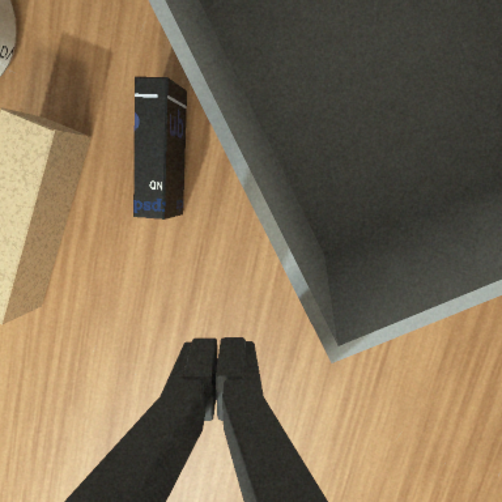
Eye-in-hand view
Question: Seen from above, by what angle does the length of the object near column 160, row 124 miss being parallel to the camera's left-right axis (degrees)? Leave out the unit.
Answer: 86

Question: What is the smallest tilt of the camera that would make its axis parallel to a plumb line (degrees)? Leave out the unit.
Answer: 13

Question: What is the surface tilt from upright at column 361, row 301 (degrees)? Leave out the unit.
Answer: 0

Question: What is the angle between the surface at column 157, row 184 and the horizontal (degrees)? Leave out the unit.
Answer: 3

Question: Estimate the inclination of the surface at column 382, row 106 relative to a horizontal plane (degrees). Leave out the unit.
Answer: 0

